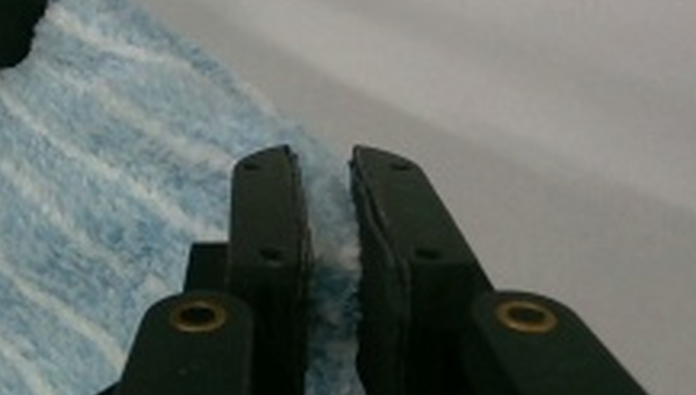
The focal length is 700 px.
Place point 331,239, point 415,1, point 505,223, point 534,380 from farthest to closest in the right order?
point 415,1 > point 505,223 > point 331,239 > point 534,380

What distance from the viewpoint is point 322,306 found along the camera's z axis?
9.6 cm

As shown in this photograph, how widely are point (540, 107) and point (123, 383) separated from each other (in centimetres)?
12.0

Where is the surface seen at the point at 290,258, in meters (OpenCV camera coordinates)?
(-0.007, 0.007, 0.077)

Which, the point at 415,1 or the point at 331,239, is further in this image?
the point at 415,1

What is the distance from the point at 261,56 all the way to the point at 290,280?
0.404 feet

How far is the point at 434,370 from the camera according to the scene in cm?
8.0

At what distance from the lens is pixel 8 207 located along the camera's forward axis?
6.13 inches

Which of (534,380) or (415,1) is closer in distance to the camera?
(534,380)

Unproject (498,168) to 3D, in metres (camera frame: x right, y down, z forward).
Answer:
(0.031, -0.006, 0.152)

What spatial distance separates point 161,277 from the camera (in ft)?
0.41

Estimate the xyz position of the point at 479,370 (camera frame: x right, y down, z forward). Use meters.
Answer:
(0.012, 0.016, 0.070)

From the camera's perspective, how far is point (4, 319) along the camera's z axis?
0.478 feet

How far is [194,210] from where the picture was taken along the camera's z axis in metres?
0.13

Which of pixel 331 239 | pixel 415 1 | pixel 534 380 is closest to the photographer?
pixel 534 380

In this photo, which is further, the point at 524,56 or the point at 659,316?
the point at 524,56

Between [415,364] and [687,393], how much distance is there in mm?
67

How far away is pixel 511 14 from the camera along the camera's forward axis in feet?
0.56

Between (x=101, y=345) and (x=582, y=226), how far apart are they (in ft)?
0.31

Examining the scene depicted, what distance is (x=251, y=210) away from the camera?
0.288 feet

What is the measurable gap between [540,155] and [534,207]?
0.01 m

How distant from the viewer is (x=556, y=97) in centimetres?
15.6

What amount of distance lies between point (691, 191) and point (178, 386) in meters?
0.11
